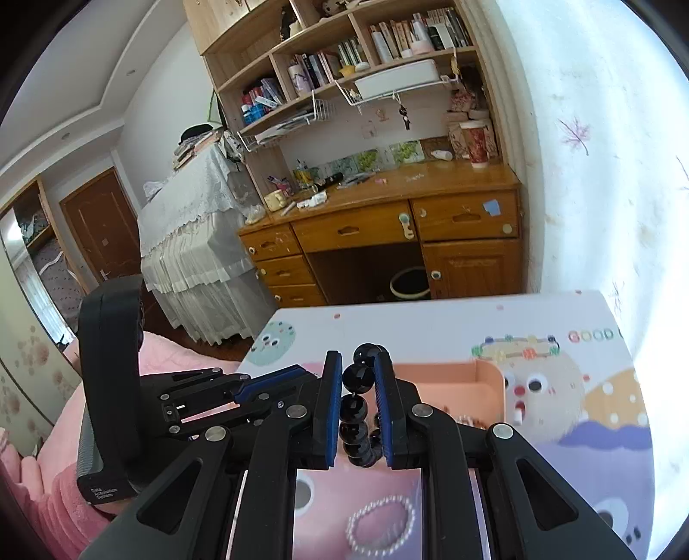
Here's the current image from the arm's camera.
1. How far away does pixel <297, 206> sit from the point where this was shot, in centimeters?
Somewhere near 106 cm.
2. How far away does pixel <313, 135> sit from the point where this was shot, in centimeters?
Somewhere near 125 cm.
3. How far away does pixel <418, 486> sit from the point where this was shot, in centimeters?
Somewhere near 23 cm.
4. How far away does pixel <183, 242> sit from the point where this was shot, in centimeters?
Somewhere near 132 cm.
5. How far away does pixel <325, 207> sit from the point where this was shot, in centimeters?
Somewhere near 93 cm.
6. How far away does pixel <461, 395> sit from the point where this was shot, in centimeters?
Somewhere near 30 cm.
